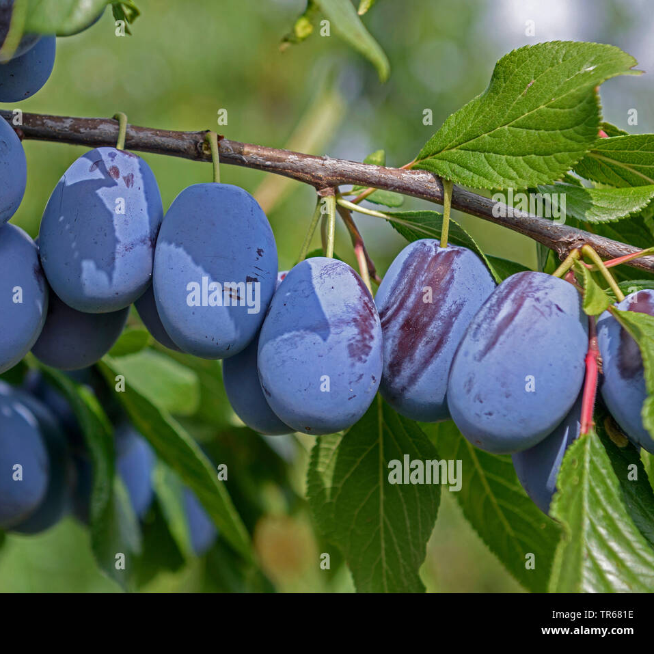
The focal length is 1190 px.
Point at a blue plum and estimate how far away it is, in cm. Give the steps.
Position in the image: (519, 363)
Edge pixels: (484, 449), (553, 277)
Span in pixels = √((553 - 484)² + (449 - 277)²) = 185 px
Actual span ≈ 4.5 cm
Depth = focal length × actual span / span in pixels = 1190 × 4.5 / 185 = 28.9 cm
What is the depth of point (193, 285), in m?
0.30
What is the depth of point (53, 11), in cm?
24.4
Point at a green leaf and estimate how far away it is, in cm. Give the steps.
Position in the image: (526, 117)
Edge pixels: (441, 176), (622, 52)
Span in pixels = √((622 - 441)² + (176 - 52)²) = 219 px
Actual span ≈ 5.7 cm
Depth = focal length × actual span / span in pixels = 1190 × 5.7 / 219 = 31.0 cm
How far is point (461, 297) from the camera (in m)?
0.31
